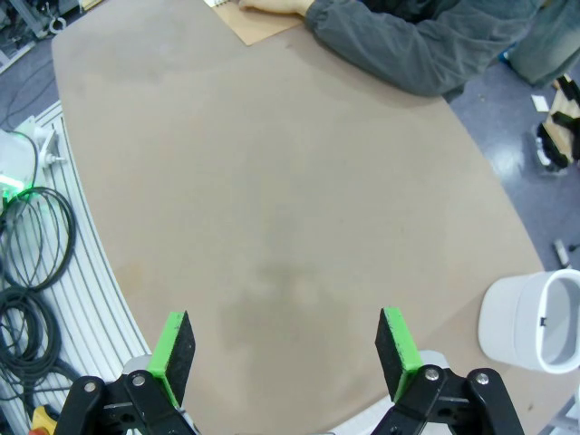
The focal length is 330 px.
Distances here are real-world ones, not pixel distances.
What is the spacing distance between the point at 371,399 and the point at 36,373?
0.647m

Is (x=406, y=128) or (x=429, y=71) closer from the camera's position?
(x=429, y=71)

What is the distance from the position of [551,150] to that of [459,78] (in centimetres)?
147.3

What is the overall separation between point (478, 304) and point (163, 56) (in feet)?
2.155

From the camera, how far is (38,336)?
514 millimetres

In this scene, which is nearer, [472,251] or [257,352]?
[257,352]

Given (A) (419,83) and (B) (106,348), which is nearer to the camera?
(A) (419,83)

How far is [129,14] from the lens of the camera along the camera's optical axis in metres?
0.520

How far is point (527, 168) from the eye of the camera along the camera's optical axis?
4.776 feet

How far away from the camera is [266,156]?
0.463 meters

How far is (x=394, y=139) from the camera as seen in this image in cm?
47.6

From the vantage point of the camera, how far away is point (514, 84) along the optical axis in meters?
1.569

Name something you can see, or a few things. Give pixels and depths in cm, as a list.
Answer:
- round white bin [535, 326]: 29.6 cm

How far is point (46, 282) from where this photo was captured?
54.4 cm

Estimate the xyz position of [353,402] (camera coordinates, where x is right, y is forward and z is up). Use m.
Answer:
(0.086, 0.399, -0.242)

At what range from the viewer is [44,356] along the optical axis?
19.52 inches

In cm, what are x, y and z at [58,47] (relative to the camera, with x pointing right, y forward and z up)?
(-50.0, 50.5, 38.3)
